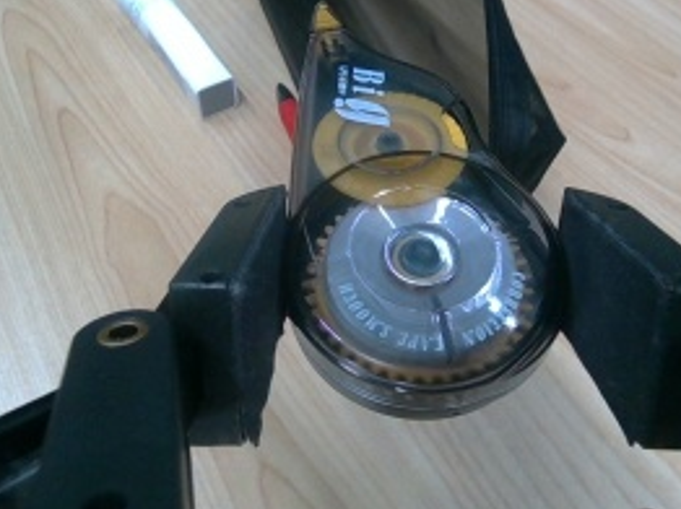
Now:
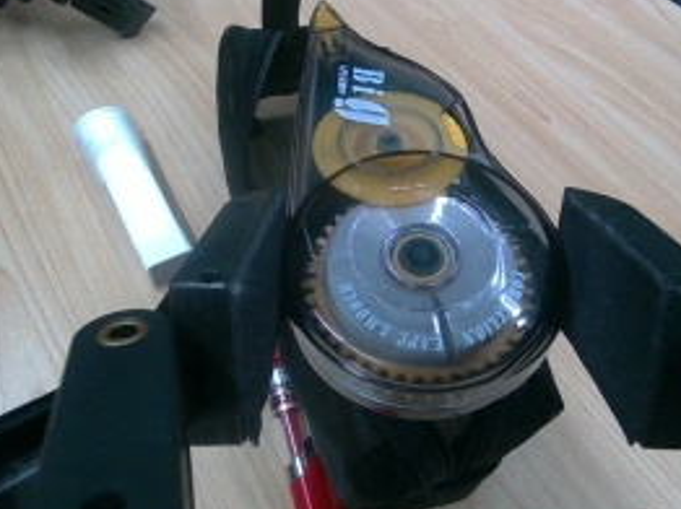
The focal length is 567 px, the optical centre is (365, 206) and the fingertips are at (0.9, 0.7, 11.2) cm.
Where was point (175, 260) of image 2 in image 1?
[220, 87]
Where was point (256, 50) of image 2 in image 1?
out of view
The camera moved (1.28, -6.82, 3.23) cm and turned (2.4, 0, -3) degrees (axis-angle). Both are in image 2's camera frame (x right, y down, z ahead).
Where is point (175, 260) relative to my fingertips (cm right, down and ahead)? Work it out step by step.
Same point in image 1: (220, 87)
Lens distortion: small
Corrected for the turn = (220, 87) rotated by (-2.4, 0, 3) degrees = (227, 104)
Parallax in y = 104 - 260 = -156 px
Pixels from centre = 104 - 206 = -102 px
Depth = (focal length × move down - pixels from centre × move ahead) / parallax = (567 × (-6.82) - (-102) × 3.23) / (-156) = (-3866.94 - (-329.46)) / (-156) = -3537.48 / (-156) = 22.7 cm
Right of the camera = (x - centre x) × depth / focal length = (175 - 365) × 22.7 / 567 = -7.6 cm
Down from the camera = (y - centre y) × depth / focal length = (260 - 206) × 22.7 / 567 = 2.2 cm
From the fingertips = (right, down, depth) - fingertips = (-7.6, 2.2, 22.7) - (0.9, 0.7, 11.2) = (-8.5, 1.5, 11.5) cm
Is that point where the fingertips would close? no
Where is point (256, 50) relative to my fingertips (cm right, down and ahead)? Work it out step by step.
Same point in image 1: out of view, so can't triangulate
Depth ≈ 23.0 cm
Right of the camera = (x - centre x) × depth / focal length = (256 - 365) × 23.0 / 567 = -4.4 cm
Down from the camera = (y - centre y) × depth / focal length = (50 - 206) × 23.0 / 567 = -6.3 cm
From the fingertips = (right, down, depth) - fingertips = (-4.4, -6.3, 23.0) - (0.9, 0.7, 11.2) = (-5.3, -7.0, 11.8) cm
Is that point where the fingertips would close? no
